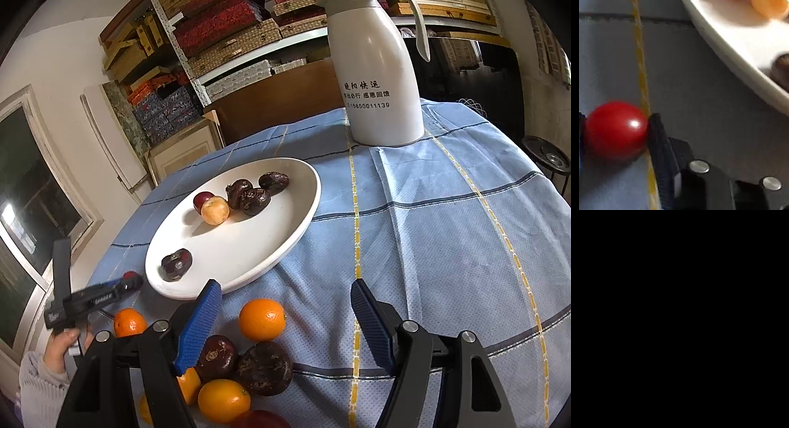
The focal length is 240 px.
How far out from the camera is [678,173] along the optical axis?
0.083 metres

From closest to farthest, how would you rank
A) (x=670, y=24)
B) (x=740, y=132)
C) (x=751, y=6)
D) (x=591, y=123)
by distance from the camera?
(x=591, y=123), (x=740, y=132), (x=670, y=24), (x=751, y=6)

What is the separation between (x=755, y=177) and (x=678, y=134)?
2.19 inches

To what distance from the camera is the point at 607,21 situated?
16.4cm

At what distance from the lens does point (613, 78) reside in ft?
0.470

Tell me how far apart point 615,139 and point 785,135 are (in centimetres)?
12.1

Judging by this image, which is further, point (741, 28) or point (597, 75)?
point (741, 28)

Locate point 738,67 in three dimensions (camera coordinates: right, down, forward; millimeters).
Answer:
(31, -19, 134)

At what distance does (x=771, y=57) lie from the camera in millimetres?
192

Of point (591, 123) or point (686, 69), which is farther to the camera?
point (686, 69)

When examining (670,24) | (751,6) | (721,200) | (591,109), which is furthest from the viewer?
(751,6)

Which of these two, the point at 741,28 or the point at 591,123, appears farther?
the point at 741,28

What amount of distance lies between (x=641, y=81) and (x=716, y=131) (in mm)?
56

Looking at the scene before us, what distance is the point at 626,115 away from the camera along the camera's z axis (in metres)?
0.106

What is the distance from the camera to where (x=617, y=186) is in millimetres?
115

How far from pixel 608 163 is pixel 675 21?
0.398ft

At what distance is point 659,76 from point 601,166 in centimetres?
6.8

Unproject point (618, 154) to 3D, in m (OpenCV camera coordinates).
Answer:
(-0.028, 0.023, 0.107)

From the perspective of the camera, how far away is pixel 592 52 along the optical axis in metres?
0.147

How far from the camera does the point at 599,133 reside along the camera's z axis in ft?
0.332

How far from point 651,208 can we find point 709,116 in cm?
6.5

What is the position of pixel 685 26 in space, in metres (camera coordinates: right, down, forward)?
(0.002, -0.061, 0.186)

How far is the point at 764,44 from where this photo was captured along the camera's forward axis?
0.646 feet
